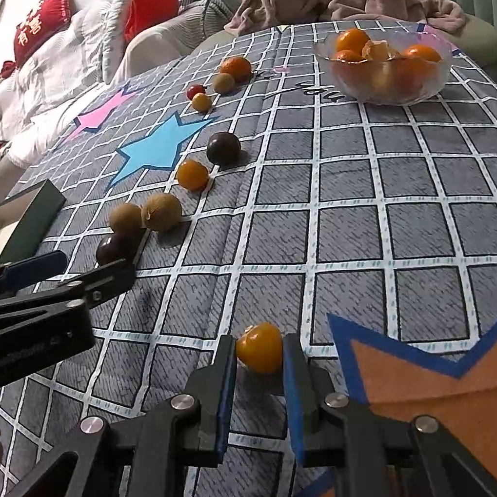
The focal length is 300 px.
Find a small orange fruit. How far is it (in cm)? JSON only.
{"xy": [260, 346], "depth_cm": 11.1}
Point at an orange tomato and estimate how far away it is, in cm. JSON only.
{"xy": [355, 38], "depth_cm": 20.6}
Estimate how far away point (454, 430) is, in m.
0.086
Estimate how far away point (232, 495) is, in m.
0.097
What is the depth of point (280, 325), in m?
0.136
